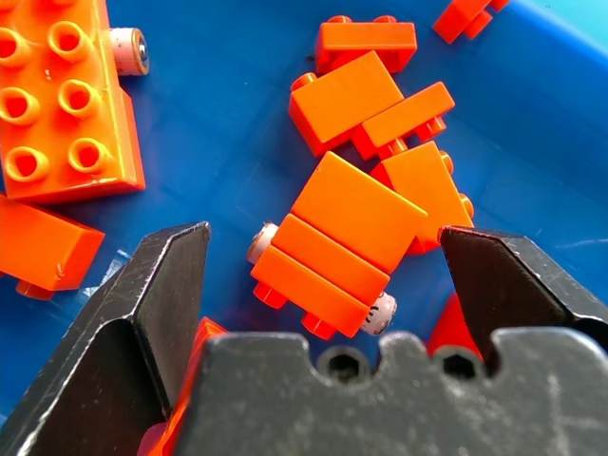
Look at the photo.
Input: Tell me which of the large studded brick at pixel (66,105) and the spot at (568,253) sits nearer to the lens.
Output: The nearer one is the large studded brick at pixel (66,105).
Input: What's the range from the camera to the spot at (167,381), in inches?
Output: The camera is 2.7 inches from the spot at (167,381).
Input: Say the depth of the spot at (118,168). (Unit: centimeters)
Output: The depth is 10.6 centimeters.
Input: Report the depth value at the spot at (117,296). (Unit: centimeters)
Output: Approximately 6.3 centimeters.
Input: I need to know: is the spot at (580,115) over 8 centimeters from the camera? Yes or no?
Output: yes
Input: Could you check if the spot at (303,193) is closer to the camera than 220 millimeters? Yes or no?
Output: yes
